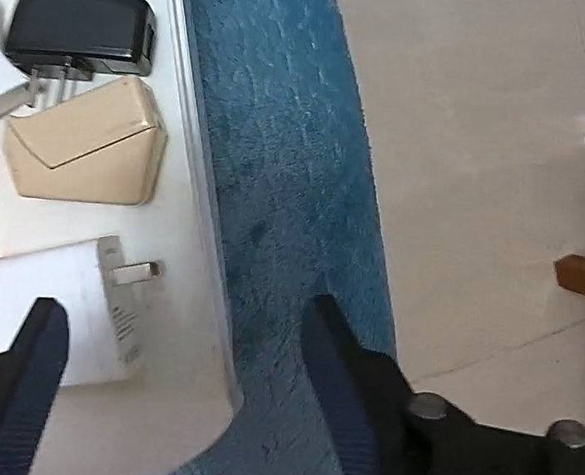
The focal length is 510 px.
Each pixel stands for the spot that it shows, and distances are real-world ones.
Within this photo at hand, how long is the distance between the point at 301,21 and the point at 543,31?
2.972ft

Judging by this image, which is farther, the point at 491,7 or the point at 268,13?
the point at 491,7

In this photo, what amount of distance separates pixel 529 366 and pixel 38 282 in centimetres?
97.4

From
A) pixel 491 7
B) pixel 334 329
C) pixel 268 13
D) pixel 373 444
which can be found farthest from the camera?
pixel 491 7

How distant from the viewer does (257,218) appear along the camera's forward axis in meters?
0.205

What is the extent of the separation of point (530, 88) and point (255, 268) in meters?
0.883

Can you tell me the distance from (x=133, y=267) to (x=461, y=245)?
31.36 inches

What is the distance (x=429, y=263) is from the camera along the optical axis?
89.7 cm

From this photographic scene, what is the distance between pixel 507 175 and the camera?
35.22 inches

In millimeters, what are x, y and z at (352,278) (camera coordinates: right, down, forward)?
(25, 17, 209)

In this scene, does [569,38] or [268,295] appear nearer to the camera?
[268,295]

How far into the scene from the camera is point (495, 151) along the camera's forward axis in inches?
35.06

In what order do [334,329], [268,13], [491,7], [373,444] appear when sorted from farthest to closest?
[491,7], [268,13], [334,329], [373,444]

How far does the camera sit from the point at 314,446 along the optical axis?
0.213 meters

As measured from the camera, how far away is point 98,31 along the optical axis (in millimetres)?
178

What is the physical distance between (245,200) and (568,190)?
904mm

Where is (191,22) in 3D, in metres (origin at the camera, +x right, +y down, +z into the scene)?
(-0.040, -0.090, 0.198)

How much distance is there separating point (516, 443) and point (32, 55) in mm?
203

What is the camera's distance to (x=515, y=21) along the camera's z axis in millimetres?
878

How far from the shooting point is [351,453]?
0.087 m

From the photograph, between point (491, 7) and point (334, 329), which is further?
point (491, 7)

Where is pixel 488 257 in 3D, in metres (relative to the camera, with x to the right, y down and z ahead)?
(0.365, 0.044, 0.903)

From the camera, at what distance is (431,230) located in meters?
0.893
